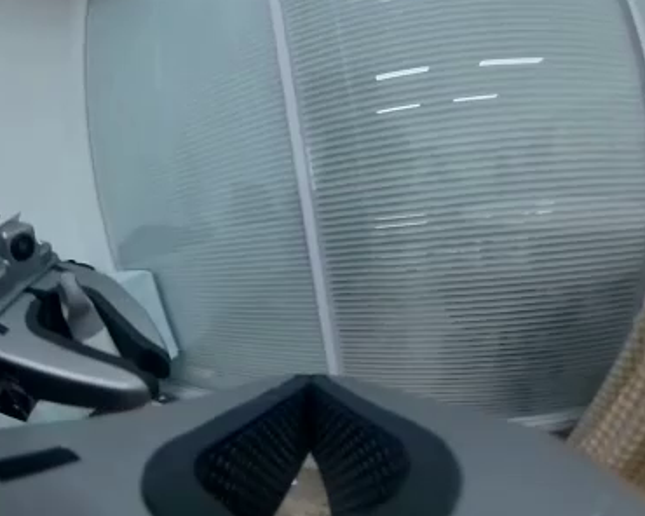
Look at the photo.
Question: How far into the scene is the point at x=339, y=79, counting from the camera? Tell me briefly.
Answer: The range from the camera to the point at x=339, y=79 is 0.637 meters.

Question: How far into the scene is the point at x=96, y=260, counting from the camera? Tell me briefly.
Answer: The range from the camera to the point at x=96, y=260 is 1.140 meters.

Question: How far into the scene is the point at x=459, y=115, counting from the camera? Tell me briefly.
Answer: The range from the camera to the point at x=459, y=115 is 0.586 meters.

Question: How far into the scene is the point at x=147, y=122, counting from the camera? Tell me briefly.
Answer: The range from the camera to the point at x=147, y=122 is 0.857 meters.

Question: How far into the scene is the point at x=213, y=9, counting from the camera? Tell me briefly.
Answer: The range from the camera to the point at x=213, y=9 is 0.659 meters.

